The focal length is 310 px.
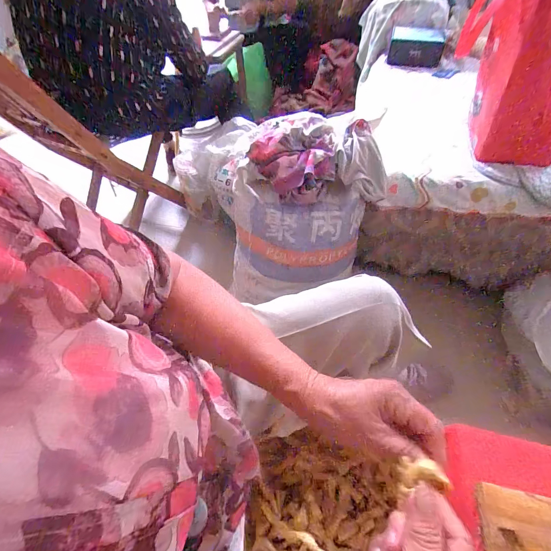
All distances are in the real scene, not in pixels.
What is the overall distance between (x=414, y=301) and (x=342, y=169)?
1.595 ft

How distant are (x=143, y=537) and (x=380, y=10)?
1.44 m

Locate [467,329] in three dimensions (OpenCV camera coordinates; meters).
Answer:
(0.514, 0.144, 0.837)

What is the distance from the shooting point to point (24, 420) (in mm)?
144

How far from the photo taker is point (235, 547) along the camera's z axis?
0.38 meters

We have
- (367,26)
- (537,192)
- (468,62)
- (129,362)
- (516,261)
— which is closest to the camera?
(129,362)

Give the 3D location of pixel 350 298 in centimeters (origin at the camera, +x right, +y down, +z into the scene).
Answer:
(10.4, 3.1, 43.5)

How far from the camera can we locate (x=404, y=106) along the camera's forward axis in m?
1.11

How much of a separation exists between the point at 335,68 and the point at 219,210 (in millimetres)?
886

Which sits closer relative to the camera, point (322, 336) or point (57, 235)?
point (57, 235)

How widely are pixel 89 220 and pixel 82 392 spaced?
11.6 cm

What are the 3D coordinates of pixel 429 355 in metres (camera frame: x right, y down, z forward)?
(0.447, 0.233, 0.909)

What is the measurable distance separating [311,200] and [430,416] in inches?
18.55

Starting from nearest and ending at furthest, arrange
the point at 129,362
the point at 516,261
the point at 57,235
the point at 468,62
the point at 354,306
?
1. the point at 57,235
2. the point at 129,362
3. the point at 354,306
4. the point at 516,261
5. the point at 468,62

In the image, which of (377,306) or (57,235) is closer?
(57,235)

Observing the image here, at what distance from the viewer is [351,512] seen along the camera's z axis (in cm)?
47.4

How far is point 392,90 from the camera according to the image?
43.43 inches

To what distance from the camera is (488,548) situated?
273mm

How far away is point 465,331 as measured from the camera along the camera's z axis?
33.07 inches

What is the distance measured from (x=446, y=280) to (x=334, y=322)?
0.54 metres

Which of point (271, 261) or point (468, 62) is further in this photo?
point (468, 62)

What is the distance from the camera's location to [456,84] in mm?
970

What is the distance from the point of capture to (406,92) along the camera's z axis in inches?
41.98
